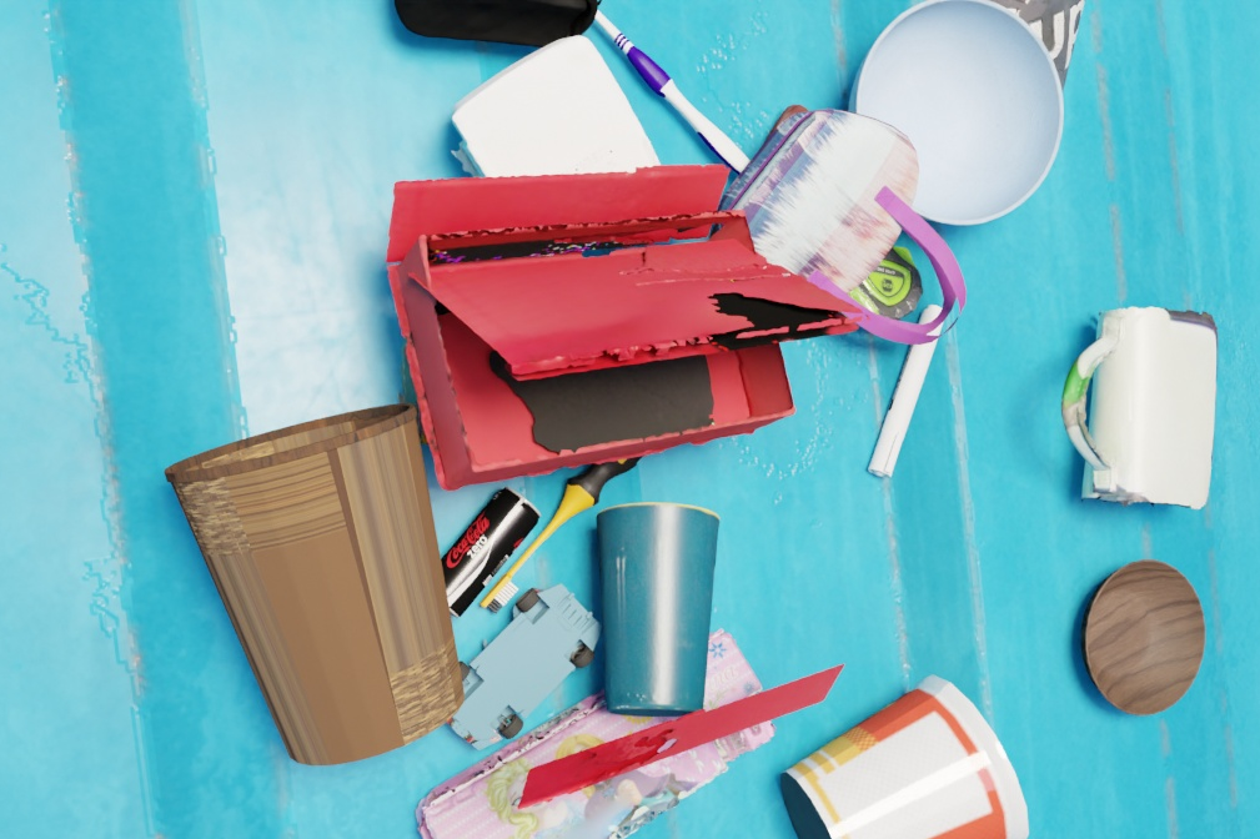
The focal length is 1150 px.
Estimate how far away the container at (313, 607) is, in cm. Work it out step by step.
Opposite edges: (283, 427), (370, 758)
Physical span ≈ 18.7 cm
Span in the image = √((370 − 283)² + (758 − 427)²) = 342 px
Distance = focal length × physical span ÷ span in the image = 1150 × 18.7 ÷ 342 = 62.9 cm
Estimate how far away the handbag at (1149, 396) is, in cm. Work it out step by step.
Opposite edges: (1138, 306), (1138, 502)
Physical span ≈ 14.6 cm
Span in the image = 502 − 306 = 196 px
Distance = focal length × physical span ÷ span in the image = 1150 × 14.6 ÷ 196 = 85.7 cm
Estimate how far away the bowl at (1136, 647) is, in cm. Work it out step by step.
Opposite edges: (1143, 560), (1143, 716)
Physical span ≈ 12.2 cm
Span in the image = 716 − 560 = 156 px
Distance = focal length × physical span ÷ span in the image = 1150 × 12.2 ÷ 156 = 89.9 cm
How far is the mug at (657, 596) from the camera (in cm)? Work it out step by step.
Opposite edges: (657, 503), (657, 715)
Physical span ≈ 13.0 cm
Span in the image = 715 − 503 = 212 px
Distance = focal length × physical span ÷ span in the image = 1150 × 13.0 ÷ 212 = 70.5 cm
